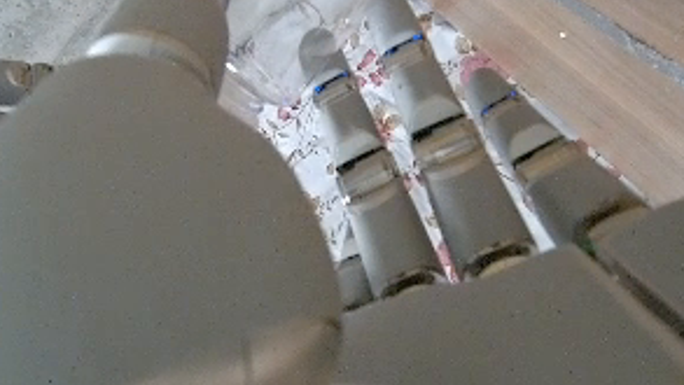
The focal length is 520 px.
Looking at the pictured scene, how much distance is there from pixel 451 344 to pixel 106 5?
0.836 metres

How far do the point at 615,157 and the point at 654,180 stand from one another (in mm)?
51

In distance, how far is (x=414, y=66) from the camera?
5.43 inches

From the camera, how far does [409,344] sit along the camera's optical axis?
0.062 metres

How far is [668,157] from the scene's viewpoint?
0.339m

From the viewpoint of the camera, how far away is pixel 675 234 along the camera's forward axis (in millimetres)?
74

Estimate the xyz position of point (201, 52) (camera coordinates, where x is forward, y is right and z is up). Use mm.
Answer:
(83, -23, 21)

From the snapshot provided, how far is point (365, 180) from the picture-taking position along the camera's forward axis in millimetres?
130

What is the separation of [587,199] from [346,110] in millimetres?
64

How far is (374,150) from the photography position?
136 mm

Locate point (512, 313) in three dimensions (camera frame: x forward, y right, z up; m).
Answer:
(0.065, 0.020, -0.013)

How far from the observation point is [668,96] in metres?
0.266

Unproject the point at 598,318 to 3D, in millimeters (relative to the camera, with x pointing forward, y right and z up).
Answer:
(63, 29, -13)

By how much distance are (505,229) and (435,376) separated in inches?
2.15

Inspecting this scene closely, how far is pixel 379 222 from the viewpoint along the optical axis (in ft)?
0.401

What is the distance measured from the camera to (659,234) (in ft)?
0.246

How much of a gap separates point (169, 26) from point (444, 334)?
0.200ft

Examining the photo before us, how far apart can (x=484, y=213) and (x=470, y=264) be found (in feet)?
0.036
